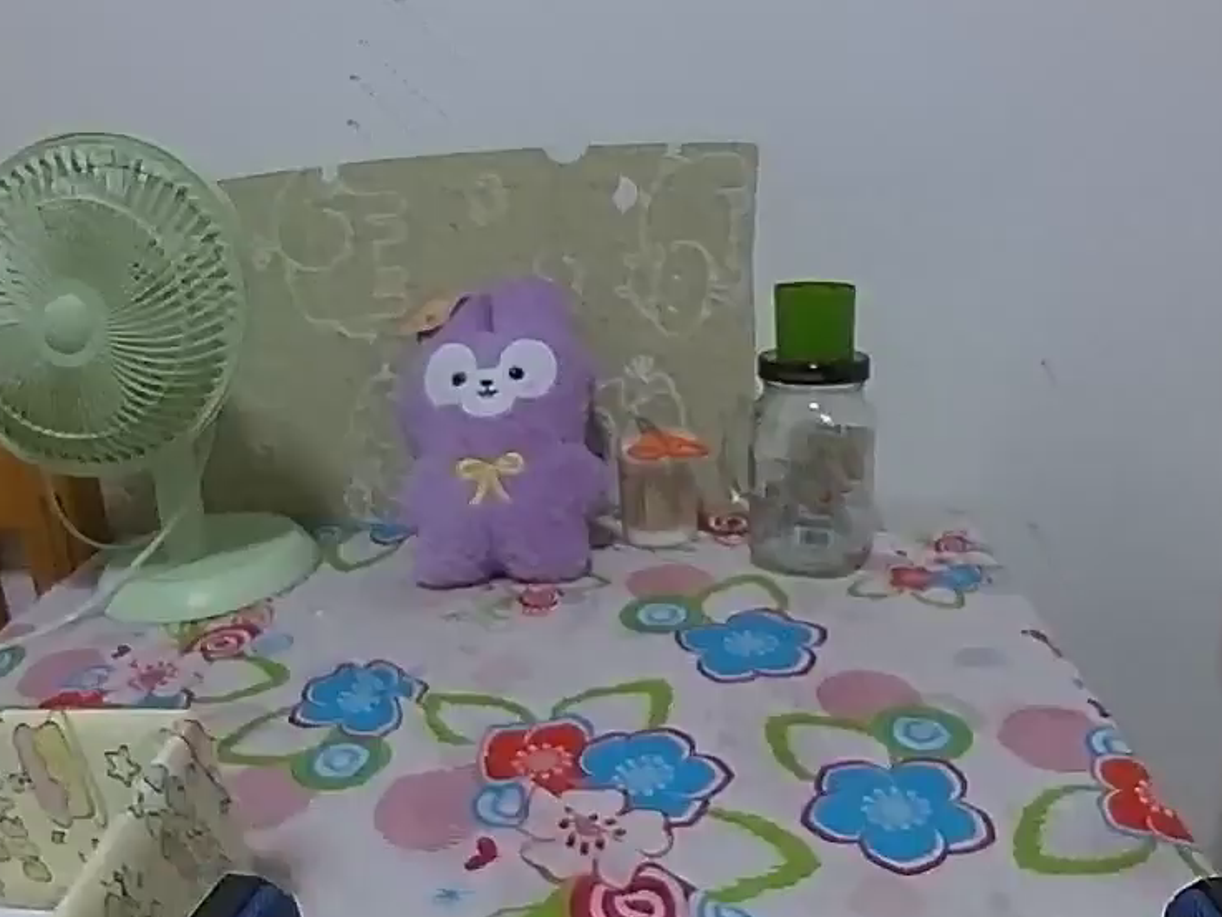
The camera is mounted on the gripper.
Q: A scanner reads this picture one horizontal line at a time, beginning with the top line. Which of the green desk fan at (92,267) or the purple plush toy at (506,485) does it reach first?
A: The green desk fan.
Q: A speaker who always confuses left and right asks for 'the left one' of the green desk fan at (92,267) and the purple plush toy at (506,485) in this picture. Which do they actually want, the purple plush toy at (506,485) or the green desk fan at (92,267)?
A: The purple plush toy.
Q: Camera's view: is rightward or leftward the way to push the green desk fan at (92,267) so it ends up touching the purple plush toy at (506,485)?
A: Rightward.
